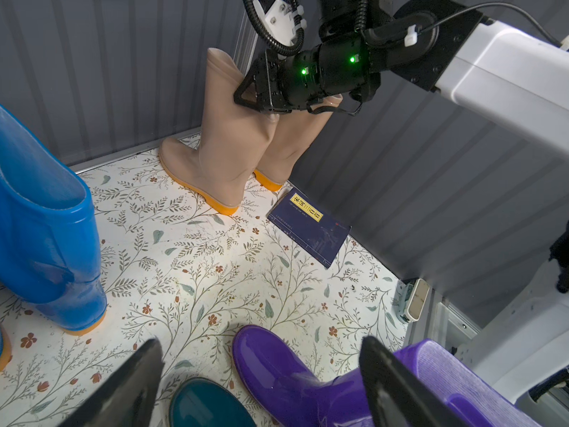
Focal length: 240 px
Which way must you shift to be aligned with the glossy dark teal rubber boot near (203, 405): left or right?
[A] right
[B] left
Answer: B
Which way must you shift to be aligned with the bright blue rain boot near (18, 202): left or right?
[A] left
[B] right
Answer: A
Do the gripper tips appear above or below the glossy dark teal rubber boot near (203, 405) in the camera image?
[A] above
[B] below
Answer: A
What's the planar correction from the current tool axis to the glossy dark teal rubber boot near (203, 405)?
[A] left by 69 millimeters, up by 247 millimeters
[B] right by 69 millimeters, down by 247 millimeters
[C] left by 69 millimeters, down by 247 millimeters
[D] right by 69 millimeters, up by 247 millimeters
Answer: C
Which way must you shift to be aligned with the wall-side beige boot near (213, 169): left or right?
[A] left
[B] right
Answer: A
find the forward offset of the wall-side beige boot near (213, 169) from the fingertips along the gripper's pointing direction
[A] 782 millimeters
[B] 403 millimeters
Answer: B
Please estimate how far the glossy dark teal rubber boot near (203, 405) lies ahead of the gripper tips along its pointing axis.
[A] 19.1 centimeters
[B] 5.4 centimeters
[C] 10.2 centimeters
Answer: C
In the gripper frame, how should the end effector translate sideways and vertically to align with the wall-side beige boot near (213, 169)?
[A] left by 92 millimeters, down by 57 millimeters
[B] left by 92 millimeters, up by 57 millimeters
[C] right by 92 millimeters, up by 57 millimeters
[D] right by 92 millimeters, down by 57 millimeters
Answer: A
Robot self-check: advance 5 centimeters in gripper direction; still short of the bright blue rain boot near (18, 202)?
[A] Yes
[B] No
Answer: A
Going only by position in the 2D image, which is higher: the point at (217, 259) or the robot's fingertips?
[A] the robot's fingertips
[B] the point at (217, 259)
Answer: B
